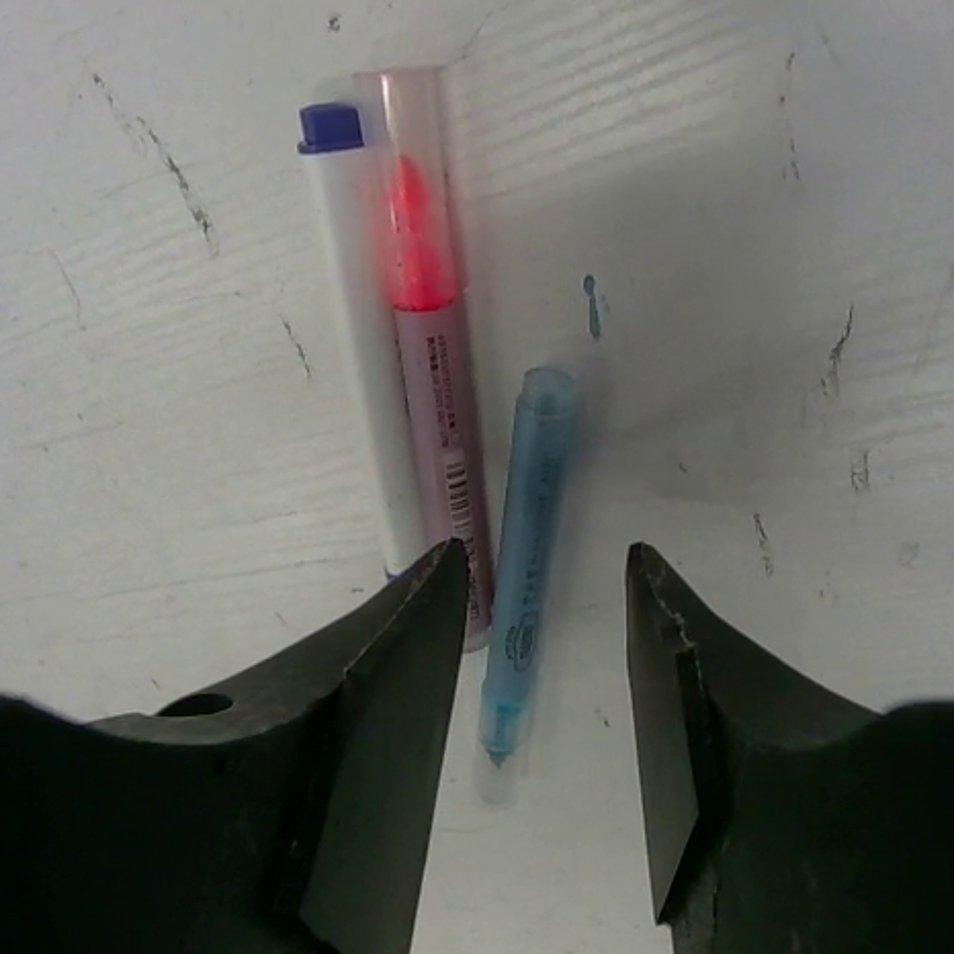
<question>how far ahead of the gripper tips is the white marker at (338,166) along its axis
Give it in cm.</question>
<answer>4.6</answer>
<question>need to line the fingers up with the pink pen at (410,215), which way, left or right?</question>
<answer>left</answer>
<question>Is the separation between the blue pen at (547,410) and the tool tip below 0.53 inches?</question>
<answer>no</answer>
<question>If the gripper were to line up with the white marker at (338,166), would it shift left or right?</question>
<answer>left</answer>
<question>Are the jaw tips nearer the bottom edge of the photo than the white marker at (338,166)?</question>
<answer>yes</answer>
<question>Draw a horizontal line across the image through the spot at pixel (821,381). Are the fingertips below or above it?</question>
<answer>below</answer>
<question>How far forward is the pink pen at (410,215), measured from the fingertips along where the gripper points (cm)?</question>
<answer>4.2</answer>
